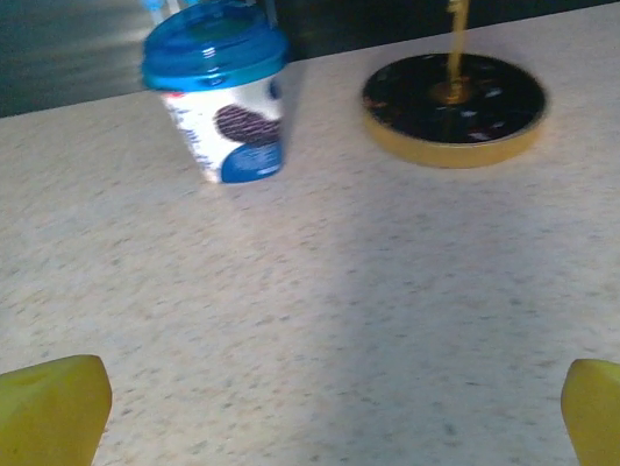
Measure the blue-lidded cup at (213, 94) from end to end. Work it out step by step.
Real span ≈ 13.0 cm
Opposite edges: (209, 179), (218, 0)
Span in pixels = √((218 - 209)² + (179 - 0)²) = 179 px
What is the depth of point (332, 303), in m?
0.27
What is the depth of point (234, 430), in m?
0.22
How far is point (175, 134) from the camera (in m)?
0.41
